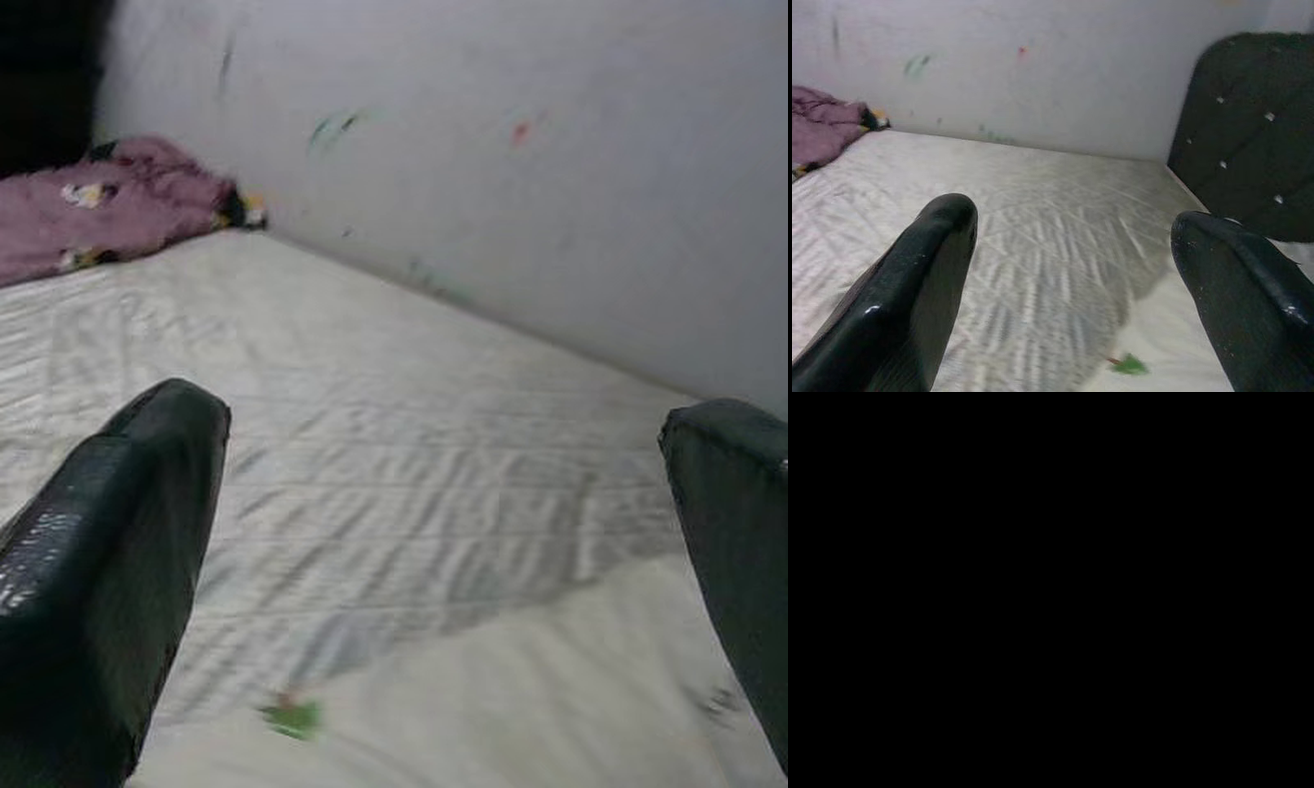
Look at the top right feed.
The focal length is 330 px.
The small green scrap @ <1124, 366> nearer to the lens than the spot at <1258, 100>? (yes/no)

yes

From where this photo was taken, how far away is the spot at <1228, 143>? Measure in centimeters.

103.8 centimeters

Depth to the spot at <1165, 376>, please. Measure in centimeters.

39.7 centimeters

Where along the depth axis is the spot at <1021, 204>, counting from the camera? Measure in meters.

0.981 meters

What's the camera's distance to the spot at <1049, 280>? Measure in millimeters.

710 millimeters

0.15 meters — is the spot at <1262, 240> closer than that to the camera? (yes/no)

yes

